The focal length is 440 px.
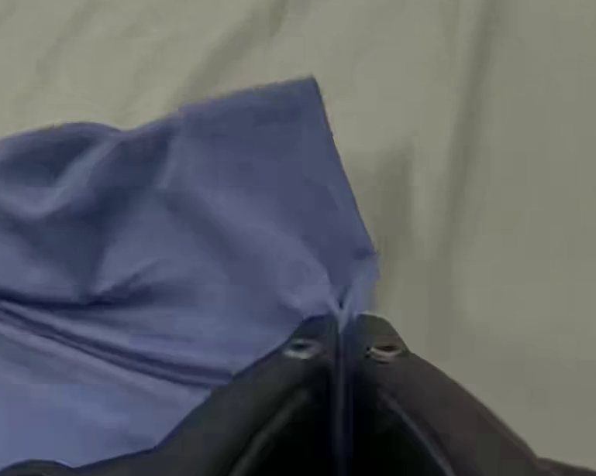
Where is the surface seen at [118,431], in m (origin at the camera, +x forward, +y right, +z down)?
(0.139, -0.062, 0.069)

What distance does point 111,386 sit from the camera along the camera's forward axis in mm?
147

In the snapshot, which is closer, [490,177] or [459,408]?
[459,408]

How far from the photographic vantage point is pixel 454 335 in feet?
0.508

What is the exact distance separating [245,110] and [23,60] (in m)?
0.199

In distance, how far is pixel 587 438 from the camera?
132mm

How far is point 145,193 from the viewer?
0.160 m

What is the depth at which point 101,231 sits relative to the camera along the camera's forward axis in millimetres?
164

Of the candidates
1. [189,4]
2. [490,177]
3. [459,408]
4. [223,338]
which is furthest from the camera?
[189,4]

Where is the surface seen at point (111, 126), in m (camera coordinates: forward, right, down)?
(0.208, -0.096, -0.052)

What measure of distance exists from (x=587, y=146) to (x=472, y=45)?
83 mm

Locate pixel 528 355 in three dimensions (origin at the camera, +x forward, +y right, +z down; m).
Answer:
(0.148, 0.083, 0.048)

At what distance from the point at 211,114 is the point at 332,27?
0.366ft

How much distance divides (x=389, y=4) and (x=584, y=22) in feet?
0.418

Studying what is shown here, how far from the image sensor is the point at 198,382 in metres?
0.146

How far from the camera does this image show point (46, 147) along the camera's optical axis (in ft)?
0.604

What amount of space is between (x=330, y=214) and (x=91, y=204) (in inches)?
3.74

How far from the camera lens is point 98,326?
15.4 cm

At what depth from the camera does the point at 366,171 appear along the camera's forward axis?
0.184m

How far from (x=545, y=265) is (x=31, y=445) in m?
0.210

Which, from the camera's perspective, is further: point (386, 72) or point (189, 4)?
point (189, 4)

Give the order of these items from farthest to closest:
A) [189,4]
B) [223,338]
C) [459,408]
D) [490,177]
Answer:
[189,4], [490,177], [223,338], [459,408]

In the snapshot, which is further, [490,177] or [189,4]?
[189,4]
